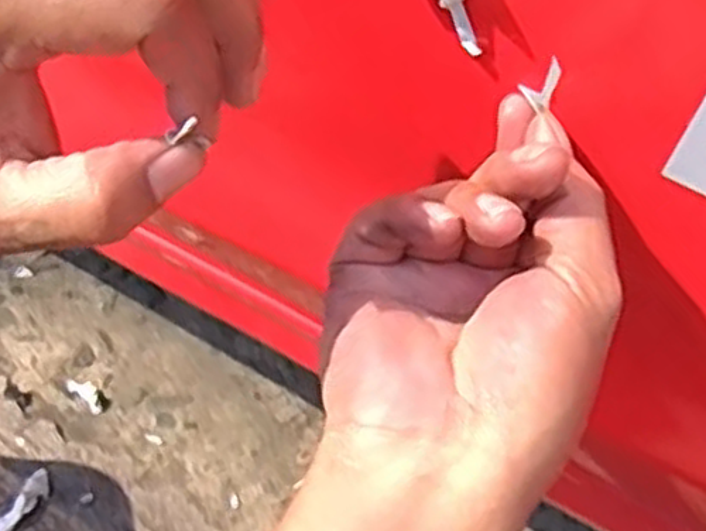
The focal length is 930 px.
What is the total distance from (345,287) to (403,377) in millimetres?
43

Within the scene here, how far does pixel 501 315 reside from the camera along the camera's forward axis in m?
0.253

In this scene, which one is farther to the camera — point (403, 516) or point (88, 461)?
point (88, 461)

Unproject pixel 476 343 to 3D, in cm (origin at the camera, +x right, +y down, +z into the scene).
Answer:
(3.3, 2.1, 25.2)

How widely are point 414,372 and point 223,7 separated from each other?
0.104 m

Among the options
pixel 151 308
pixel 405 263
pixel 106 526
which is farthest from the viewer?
pixel 151 308

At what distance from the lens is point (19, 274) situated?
2.589ft

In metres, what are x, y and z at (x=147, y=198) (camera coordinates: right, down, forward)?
(-0.049, -0.016, 0.220)

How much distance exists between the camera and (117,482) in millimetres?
703

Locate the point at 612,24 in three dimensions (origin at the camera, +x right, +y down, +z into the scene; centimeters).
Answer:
(8.0, -7.5, 29.3)

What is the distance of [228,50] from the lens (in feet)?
0.728

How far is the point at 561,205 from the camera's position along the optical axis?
269 mm

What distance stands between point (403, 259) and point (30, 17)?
0.137 meters

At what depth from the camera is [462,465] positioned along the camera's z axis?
0.238 meters

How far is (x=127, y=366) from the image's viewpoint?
2.510 ft

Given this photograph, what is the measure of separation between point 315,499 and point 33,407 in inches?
21.27

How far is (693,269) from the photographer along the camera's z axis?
1.014 ft

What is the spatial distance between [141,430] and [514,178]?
0.539 m

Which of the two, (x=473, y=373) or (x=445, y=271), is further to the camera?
(x=445, y=271)

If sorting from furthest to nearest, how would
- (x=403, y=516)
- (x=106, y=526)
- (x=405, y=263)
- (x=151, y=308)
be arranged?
(x=151, y=308), (x=106, y=526), (x=405, y=263), (x=403, y=516)

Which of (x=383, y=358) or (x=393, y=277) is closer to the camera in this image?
(x=383, y=358)

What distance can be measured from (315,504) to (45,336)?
58.4 cm

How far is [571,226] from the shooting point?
0.873ft
